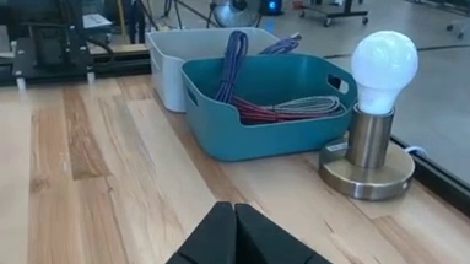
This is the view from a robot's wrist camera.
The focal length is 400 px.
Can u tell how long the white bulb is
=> 7.7 cm.
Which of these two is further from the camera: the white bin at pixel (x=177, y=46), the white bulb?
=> The white bin.
